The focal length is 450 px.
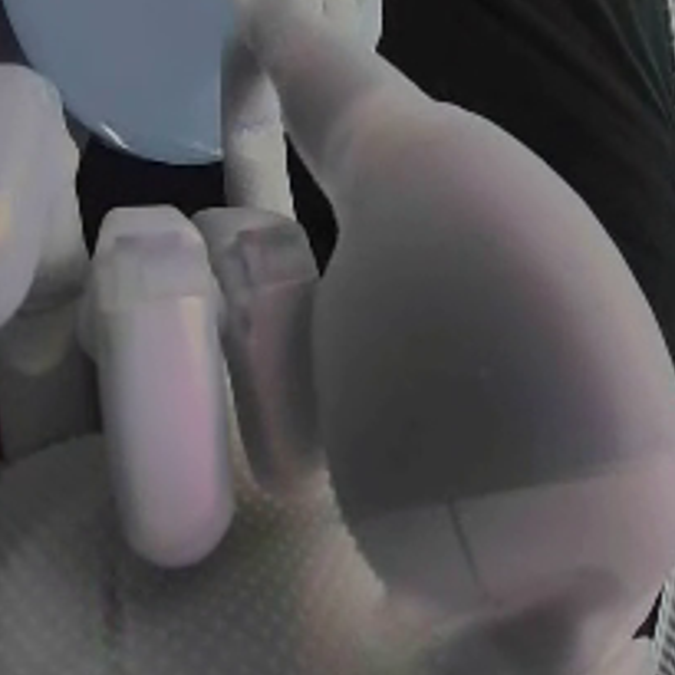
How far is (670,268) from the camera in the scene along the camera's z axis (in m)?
1.08

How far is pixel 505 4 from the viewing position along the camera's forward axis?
0.86m

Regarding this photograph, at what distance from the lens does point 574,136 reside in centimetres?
94.0

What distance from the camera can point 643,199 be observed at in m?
1.04

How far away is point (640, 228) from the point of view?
1033mm

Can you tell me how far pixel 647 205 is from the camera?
104.5 cm

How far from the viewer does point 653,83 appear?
107.5cm

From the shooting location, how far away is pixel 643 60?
1.06 m
